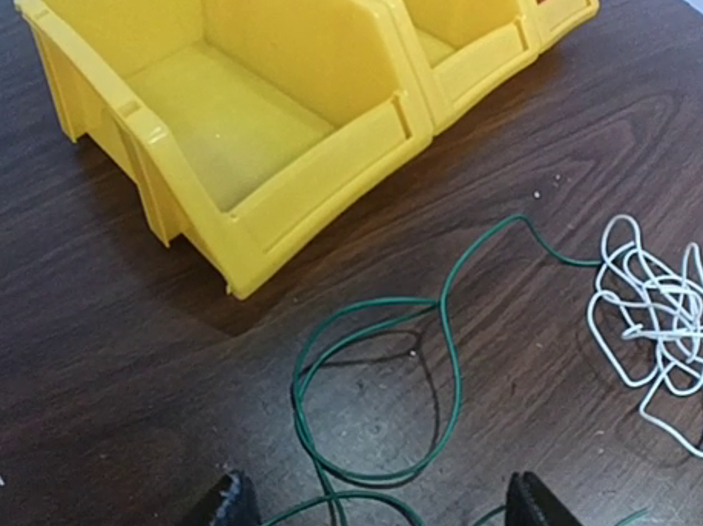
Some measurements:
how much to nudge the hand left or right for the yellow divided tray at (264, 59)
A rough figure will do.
Left 7 cm.
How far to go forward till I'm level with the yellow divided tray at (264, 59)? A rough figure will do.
23 cm.
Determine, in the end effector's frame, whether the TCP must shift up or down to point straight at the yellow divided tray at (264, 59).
Up.
